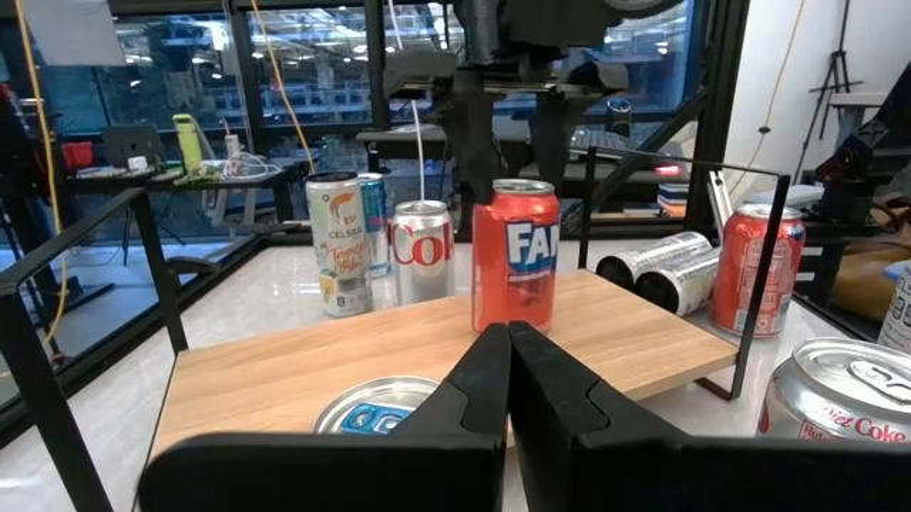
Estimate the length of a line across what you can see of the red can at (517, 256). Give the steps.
Real span: about 6.5 cm
Edges: (471, 256), (557, 256)
Span in pixels = 557 - 471 = 86 px
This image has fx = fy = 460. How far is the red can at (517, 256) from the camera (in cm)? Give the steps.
Distance = focal length * real span / span in pixels = 460 * 6.5 / 86 = 34.8 cm
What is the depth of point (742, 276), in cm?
43.5
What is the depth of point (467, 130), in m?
0.32
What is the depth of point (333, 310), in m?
0.52
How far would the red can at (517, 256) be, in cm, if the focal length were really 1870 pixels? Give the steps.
Distance = focal length * real span / span in pixels = 1870 * 6.5 / 86 = 141.3 cm
